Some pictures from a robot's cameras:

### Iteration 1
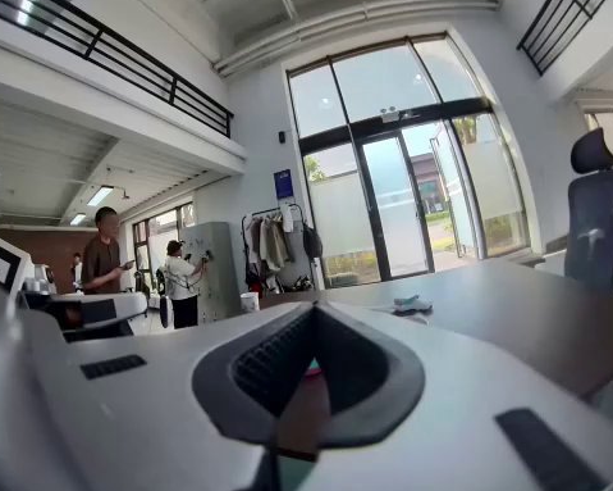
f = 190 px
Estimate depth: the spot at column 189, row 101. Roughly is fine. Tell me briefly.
Roughly 2.2 meters.
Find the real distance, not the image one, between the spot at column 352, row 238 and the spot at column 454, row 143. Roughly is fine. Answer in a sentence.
I get 2.2 meters.
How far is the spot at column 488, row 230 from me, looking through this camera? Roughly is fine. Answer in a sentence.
Its depth is about 2.2 meters.
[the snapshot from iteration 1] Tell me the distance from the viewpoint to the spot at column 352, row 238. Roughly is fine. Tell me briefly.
About 2.9 meters.
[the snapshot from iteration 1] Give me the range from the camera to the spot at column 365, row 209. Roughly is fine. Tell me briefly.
About 2.8 meters.

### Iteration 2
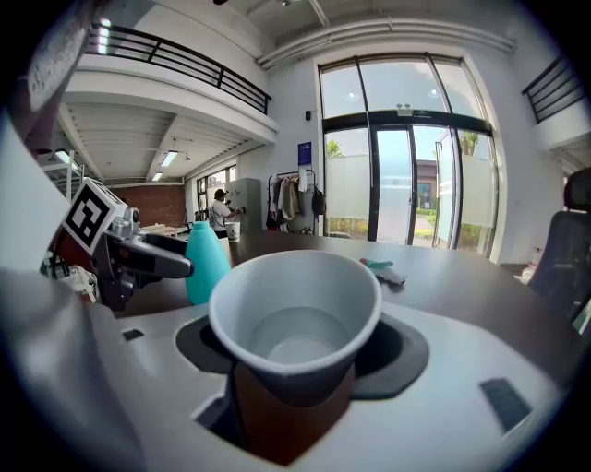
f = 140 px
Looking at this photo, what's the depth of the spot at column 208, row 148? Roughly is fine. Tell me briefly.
Around 3.2 meters.
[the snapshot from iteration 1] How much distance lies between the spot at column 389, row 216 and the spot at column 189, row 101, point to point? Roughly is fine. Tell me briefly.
3.6 meters
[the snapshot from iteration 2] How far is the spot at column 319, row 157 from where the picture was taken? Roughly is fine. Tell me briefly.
About 2.4 meters from the camera.
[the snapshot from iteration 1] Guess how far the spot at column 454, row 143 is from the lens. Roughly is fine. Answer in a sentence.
I'd say 2.2 meters.
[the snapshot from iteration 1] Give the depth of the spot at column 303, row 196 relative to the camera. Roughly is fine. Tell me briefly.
2.8 meters from the camera.
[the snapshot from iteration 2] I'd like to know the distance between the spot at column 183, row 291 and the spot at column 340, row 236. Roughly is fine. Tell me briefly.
Looks like 2.7 meters.
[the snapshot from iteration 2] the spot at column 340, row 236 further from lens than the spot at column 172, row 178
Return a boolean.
False
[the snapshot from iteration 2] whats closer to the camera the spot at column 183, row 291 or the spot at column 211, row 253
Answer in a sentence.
That's the spot at column 211, row 253.
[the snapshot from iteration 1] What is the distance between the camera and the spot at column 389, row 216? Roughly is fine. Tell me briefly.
Around 2.7 meters.
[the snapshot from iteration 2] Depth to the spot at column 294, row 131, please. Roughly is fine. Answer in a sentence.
The spot at column 294, row 131 sits about 2.5 meters away.
